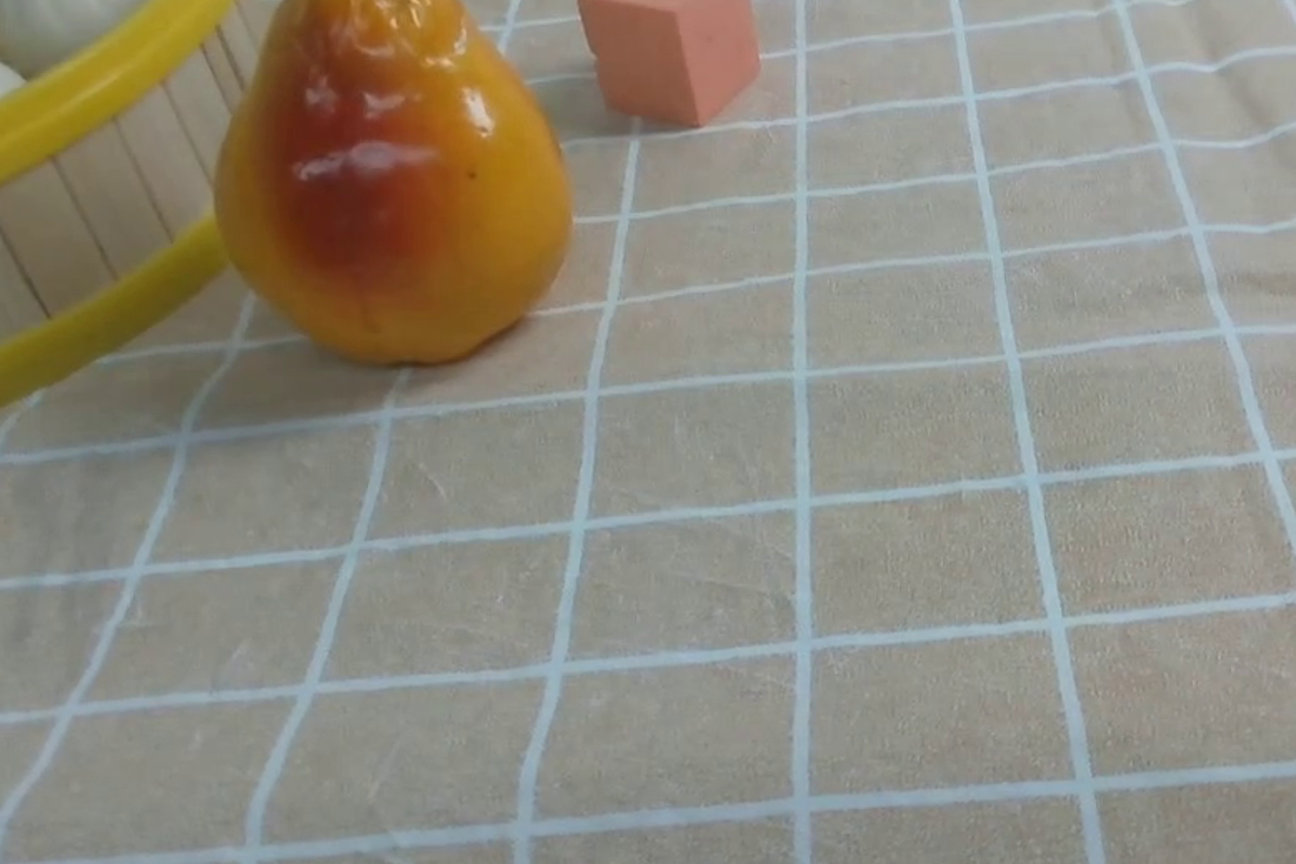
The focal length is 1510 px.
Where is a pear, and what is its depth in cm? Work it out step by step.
Position in the image: (390, 172)
Endpoints: (264, 43), (524, 318)
Size in the image = √((524 - 264)² + (318 - 43)²) = 378 px
Physical size ≈ 8.2 cm
Distance = focal length · physical size / size in the image = 1510 · 8.2 / 378 = 32.8 cm
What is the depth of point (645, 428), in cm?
34.1
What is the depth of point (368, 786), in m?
0.276
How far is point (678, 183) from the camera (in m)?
0.417
